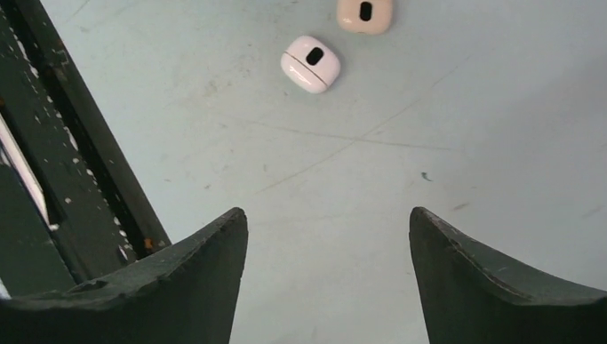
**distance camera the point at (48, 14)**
15.2 inches

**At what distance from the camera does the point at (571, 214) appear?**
14.8 inches

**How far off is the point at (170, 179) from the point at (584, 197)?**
16.6 inches

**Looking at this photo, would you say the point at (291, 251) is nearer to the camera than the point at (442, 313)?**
no

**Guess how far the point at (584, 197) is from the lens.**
14.8 inches

